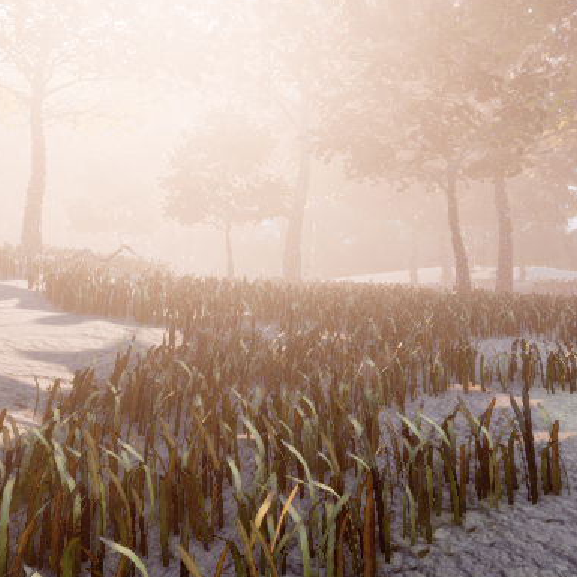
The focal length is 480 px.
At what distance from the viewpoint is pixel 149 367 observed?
9219 millimetres

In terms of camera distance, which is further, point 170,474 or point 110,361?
point 110,361

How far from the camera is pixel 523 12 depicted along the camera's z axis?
2713cm

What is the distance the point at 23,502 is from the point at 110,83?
2927cm

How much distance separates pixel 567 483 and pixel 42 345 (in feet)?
37.1

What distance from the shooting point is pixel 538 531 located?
4.86m

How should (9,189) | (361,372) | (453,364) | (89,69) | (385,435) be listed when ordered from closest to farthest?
(385,435) → (361,372) → (453,364) → (89,69) → (9,189)

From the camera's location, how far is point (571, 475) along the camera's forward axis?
6.08 meters

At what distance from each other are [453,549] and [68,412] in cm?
712

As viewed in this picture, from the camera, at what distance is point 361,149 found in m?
30.7

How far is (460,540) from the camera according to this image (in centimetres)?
486

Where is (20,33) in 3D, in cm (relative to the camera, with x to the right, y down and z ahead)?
(-1248, -1204, 2319)

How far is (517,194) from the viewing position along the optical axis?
191ft

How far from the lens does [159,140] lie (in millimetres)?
56044

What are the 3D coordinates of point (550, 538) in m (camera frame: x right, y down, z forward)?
(2.64, 2.50, 4.71)

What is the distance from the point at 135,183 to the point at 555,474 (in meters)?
55.5

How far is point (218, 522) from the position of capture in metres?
5.78

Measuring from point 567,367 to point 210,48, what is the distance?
2484cm

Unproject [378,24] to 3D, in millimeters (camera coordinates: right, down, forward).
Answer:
(5597, -16243, 28361)

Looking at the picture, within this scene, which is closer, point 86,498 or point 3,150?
point 86,498

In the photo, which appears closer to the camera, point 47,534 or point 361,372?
point 47,534

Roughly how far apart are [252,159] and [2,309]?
2487 centimetres

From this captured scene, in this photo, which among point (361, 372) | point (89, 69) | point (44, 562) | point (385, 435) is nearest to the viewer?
point (44, 562)
